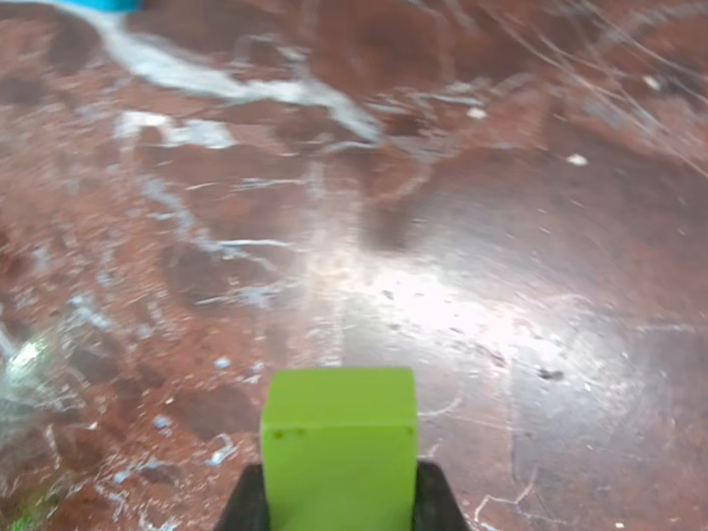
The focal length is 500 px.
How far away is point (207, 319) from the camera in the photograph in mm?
177

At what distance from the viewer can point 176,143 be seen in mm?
152

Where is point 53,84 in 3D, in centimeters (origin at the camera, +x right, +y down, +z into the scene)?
(-9.3, -5.3, 14.9)

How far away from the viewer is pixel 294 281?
167 mm

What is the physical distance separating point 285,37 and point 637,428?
161mm

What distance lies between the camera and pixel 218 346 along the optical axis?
18.1 centimetres

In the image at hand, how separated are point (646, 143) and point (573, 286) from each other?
0.044 m

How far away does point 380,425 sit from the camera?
0.080 meters

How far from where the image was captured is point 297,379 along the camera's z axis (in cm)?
8.9

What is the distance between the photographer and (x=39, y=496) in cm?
22.4

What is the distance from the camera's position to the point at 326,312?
170 mm

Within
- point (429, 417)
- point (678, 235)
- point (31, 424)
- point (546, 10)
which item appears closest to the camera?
point (546, 10)

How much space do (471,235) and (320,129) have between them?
5.4cm

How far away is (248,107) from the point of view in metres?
0.145

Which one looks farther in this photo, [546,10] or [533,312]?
[533,312]

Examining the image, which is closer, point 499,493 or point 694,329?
point 694,329

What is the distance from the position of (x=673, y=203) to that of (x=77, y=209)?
18.4 centimetres

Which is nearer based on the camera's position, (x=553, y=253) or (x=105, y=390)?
(x=553, y=253)

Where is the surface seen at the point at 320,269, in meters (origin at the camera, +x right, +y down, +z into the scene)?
(-0.011, 0.001, 0.164)

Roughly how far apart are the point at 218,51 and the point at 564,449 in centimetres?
16.5

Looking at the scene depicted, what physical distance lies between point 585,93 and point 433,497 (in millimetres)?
104

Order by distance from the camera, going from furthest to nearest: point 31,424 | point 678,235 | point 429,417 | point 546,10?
1. point 31,424
2. point 429,417
3. point 678,235
4. point 546,10

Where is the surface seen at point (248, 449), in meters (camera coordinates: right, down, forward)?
(-0.040, 0.064, 0.198)
